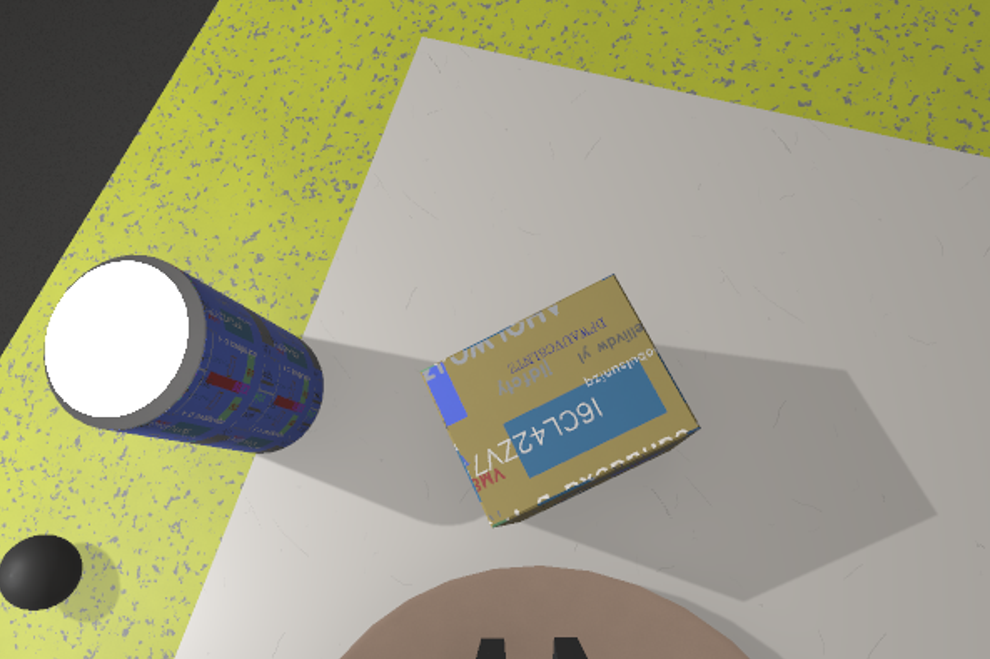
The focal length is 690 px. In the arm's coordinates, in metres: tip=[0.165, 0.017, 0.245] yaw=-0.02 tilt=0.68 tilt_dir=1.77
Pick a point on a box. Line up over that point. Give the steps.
Box: pixel (558, 402)
Spot straight below the gripper: (565, 569)
Error right in the image ~ 0.004 m
Error up in the image ~ 0.062 m
Image right, in the arm's axes = (cos(yaw), sin(yaw)) = (cos(-0.02), sin(-0.02)) = (1.000, -0.020)
Image up, in the arm's axes = (-sin(yaw), cos(yaw)) = (0.020, 1.000)
Move = error right * image right + error up * image up = 0.004 * (1.000, -0.020) + 0.062 * (0.020, 1.000) = (0.005, 0.062) m
Goal = tip + move = (0.165, 0.017) + (0.005, 0.062) = (0.170, 0.079) m
Length of the move = sqrt(0.005**2 + 0.062**2) = 0.062 m
Lined up before moving (within 0.02 m)? 0.062 >= 0.02, so no
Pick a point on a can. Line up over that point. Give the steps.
Can: pixel (177, 361)
Spot straight below the gripper: (565, 569)
Error right in the image ~ -0.128 m
Error up in the image ~ 0.079 m
Image right, in the arm's axes = (cos(yaw), sin(yaw)) = (cos(-0.02), sin(-0.02)) = (1.000, -0.020)
Image up, in the arm's axes = (-sin(yaw), cos(yaw)) = (0.020, 1.000)
Move = error right * image right + error up * image up = -0.128 * (1.000, -0.020) + 0.079 * (0.020, 1.000) = (-0.126, 0.082) m
Goal = tip + move = (0.165, 0.017) + (-0.126, 0.082) = (0.039, 0.099) m
Length of the move = sqrt((-0.126)**2 + 0.082**2) = 0.150 m
Lined up before moving (within 0.02 m)? 0.150 >= 0.02, so no
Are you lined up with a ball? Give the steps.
Ball: pixel (39, 573)
Spot straight below the gripper: (565, 569)
Error right in the image ~ -0.255 m
Error up in the image ~ -0.002 m
Image right, in the arm's axes = (cos(yaw), sin(yaw)) = (cos(-0.02), sin(-0.02)) = (1.000, -0.020)
Image up, in the arm's axes = (-sin(yaw), cos(yaw)) = (0.020, 1.000)
Move = error right * image right + error up * image up = -0.255 * (1.000, -0.020) + (-0.002) * (0.020, 1.000) = (-0.255, 0.003) m
Goal = tip + move = (0.165, 0.017) + (-0.255, 0.003) = (-0.090, 0.020) m
Length of the move = sqrt((-0.255)**2 + 0.003**2) = 0.255 m
Lined up (within 0.02 m)? 0.255 >= 0.02, so no
